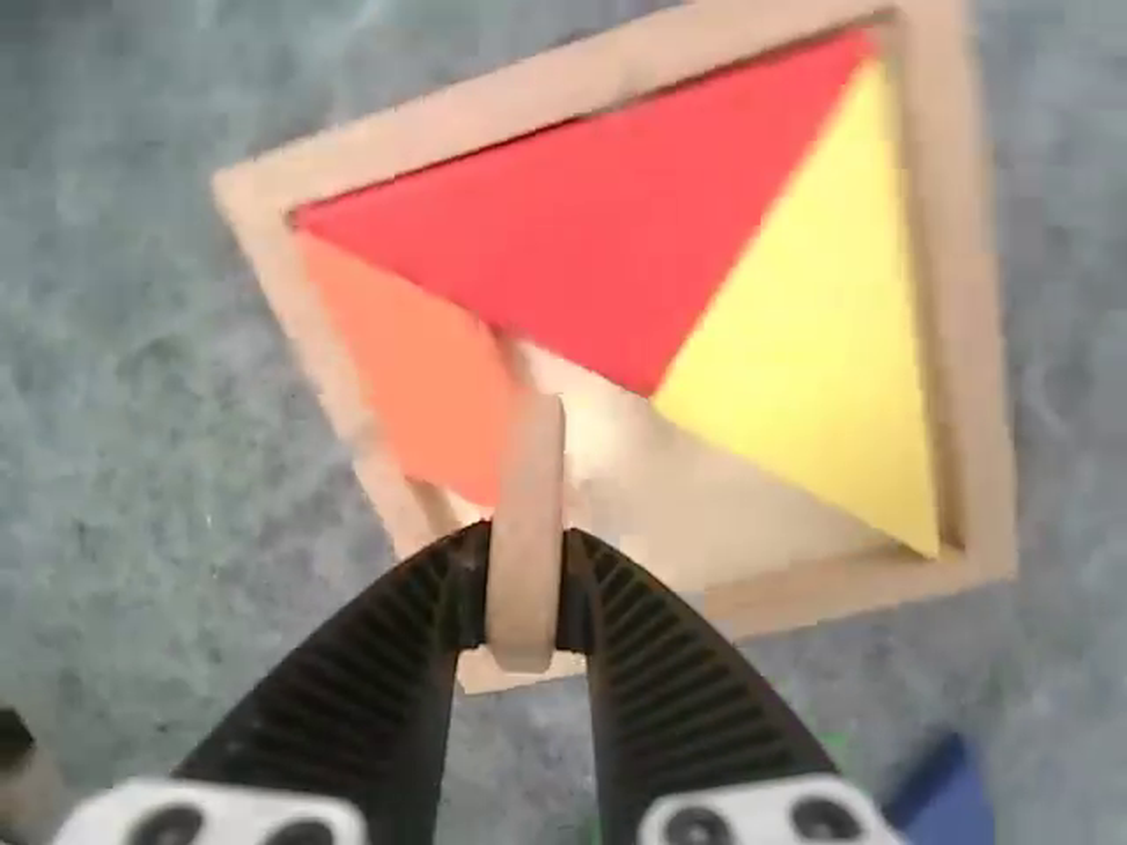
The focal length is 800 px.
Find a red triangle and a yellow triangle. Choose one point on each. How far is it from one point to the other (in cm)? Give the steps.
Red triangle: pixel (589, 236), depth ≈ 13.8 cm
Yellow triangle: pixel (796, 370), depth ≈ 15.2 cm
Difference in the image plane ≈ 4.6 cm
Depth difference = 15.2 − 13.8 = 1.4 cm
Straight-line distance = √(difference in the image plane² + depth difference²) = √(4.6² + 1.4²) = 4.8 cm
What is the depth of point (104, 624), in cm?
18.6
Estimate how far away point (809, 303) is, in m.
0.146
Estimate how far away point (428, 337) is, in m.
0.146
